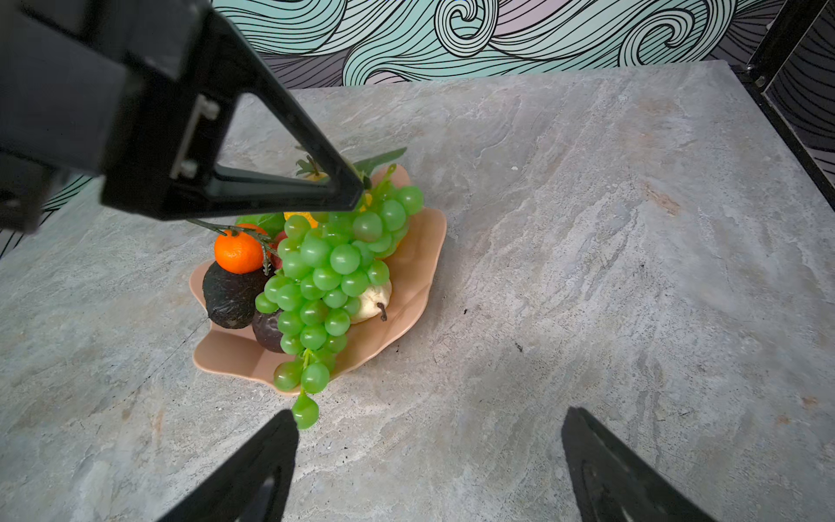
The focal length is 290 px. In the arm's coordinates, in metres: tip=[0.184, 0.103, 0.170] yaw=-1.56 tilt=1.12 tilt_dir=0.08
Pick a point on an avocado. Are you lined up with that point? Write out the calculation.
Avocado: at (265, 329)
Where the gripper would land, going straight down: (458, 464)
Gap right in the picture: about -0.148 m
Gap up in the picture: about 0.086 m
Picture right, in the arm's axes = (cos(yaw), sin(yaw)) = (cos(-1.56), sin(-1.56)) = (0.011, -1.000)
Picture up, in the arm's axes = (-sin(yaw), cos(yaw)) = (1.000, 0.011)
Move = gap right * picture right + gap up * picture up = -0.148 * (0.011, -1.000) + 0.086 * (1.000, 0.011) = (0.084, 0.149) m
New position = tip + move = (0.184, 0.103) + (0.084, 0.149) = (0.268, 0.252) m
Length of the move = sqrt(0.084^2 + 0.149^2) = 0.171 m
Lined up (within 0.02 m)? 0.171 >= 0.02, so no
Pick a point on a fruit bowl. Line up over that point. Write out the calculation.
Fruit bowl: at (230, 352)
Where the gripper would land, going straight down: (458, 464)
Gap right in the picture: about -0.187 m
Gap up in the picture: about 0.075 m
Picture right, in the arm's axes = (cos(yaw), sin(yaw)) = (cos(-1.56), sin(-1.56)) = (0.011, -1.000)
Picture up, in the arm's axes = (-sin(yaw), cos(yaw)) = (1.000, 0.011)
Move = gap right * picture right + gap up * picture up = -0.187 * (0.011, -1.000) + 0.075 * (1.000, 0.011) = (0.073, 0.188) m
New position = tip + move = (0.184, 0.103) + (0.073, 0.188) = (0.257, 0.291) m
Length of the move = sqrt(0.073^2 + 0.188^2) = 0.202 m
Lined up before the move (within 0.02 m)? 0.202 >= 0.02, so no
